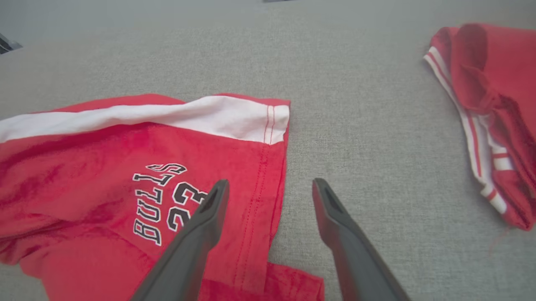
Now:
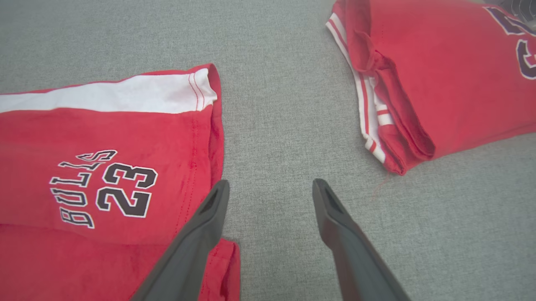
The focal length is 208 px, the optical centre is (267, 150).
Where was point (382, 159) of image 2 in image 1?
[501, 210]
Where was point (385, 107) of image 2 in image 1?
[504, 150]
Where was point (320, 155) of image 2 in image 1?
[424, 196]
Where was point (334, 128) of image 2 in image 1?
[440, 167]
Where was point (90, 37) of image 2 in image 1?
[189, 58]
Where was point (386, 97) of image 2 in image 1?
[505, 139]
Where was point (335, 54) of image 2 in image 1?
[435, 87]
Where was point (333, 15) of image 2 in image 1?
[432, 48]
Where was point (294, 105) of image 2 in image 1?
[392, 138]
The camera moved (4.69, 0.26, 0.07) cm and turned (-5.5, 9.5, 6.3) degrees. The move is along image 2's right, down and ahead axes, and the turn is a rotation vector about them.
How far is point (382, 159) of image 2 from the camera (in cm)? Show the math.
In image 1: (501, 210)
Lens distortion: too large to triangulate
Estimated depth ~ 15.4 cm
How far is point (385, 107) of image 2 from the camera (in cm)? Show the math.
In image 1: (504, 150)
Lens distortion: too large to triangulate
Estimated depth ~ 15.9 cm
